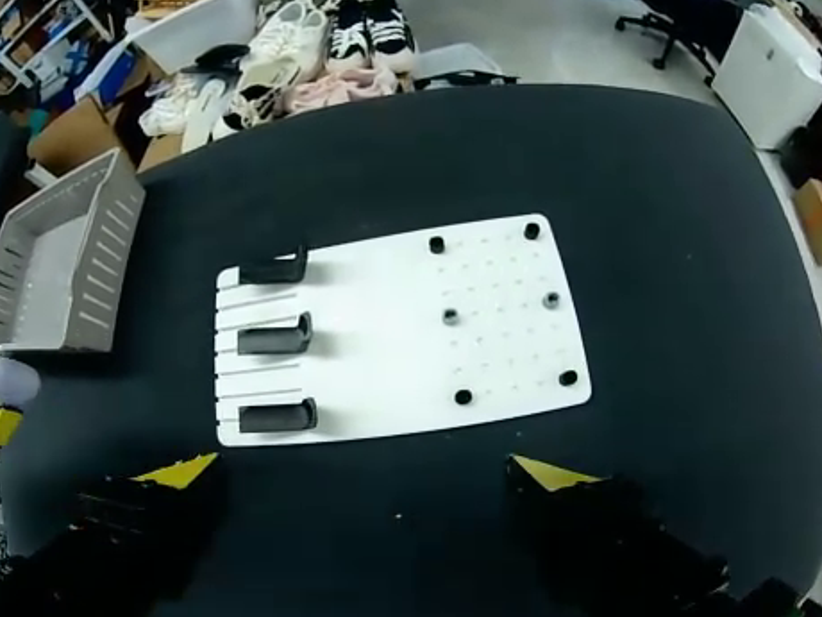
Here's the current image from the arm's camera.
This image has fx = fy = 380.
the white board - width: 160 millimeters.
range to the grey box: 441 millimeters.
depth reading for the black stands: 279 millimeters.
